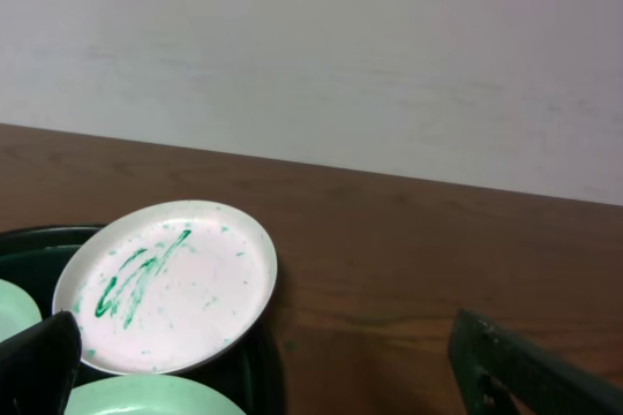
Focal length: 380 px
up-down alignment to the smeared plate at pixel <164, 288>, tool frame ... down 12.7 cm
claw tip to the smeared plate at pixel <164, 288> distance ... 24.3 cm
